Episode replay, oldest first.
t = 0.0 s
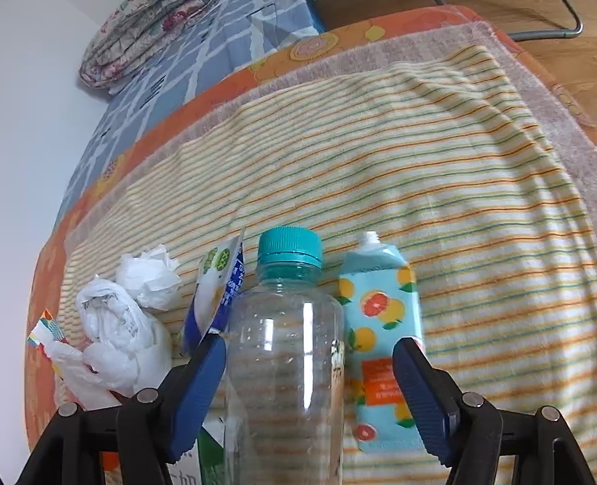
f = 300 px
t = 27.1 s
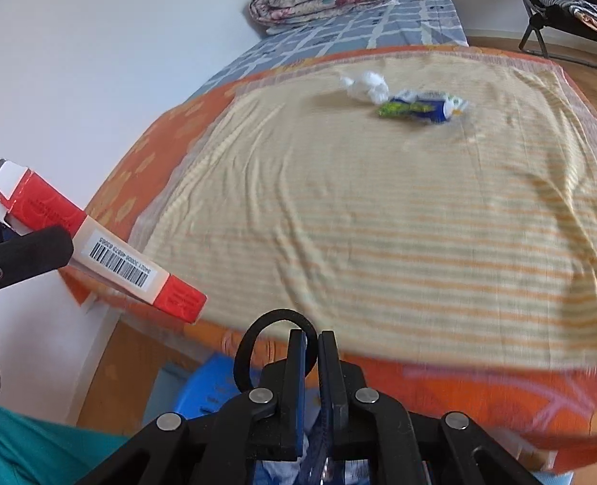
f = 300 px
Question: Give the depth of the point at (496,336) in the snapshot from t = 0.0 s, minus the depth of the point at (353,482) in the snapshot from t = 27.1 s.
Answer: -7.9 inches

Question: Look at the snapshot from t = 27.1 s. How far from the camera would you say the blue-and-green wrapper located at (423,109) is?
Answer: 11.1 inches

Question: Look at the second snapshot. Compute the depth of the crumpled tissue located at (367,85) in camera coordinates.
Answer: 13.0 inches

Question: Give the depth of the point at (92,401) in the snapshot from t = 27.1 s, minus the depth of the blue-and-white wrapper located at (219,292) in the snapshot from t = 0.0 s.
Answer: 22.3 inches

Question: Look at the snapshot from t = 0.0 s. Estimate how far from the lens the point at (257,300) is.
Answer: 4.4 inches

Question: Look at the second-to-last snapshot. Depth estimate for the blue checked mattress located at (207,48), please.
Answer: 21.9 inches

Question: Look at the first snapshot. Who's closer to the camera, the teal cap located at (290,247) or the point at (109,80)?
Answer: the teal cap located at (290,247)

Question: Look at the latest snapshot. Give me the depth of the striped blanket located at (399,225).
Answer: 9.2 inches

